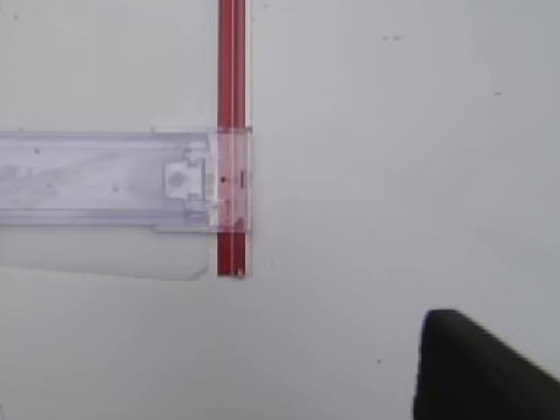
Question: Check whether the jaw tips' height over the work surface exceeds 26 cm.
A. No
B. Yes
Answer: A

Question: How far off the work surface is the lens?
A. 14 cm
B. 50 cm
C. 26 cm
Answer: C

